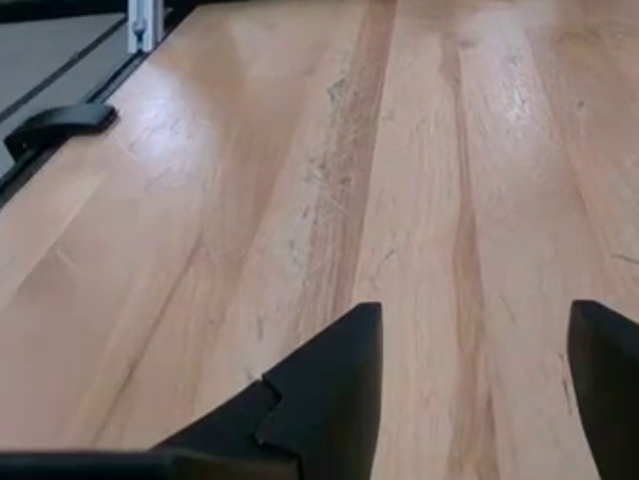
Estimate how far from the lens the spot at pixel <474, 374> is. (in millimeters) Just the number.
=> 187
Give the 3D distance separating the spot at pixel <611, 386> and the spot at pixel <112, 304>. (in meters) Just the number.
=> 0.205
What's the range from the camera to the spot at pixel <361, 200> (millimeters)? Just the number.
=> 275
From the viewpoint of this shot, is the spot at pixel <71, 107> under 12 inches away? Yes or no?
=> No.
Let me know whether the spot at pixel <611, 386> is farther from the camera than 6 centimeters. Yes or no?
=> Yes.
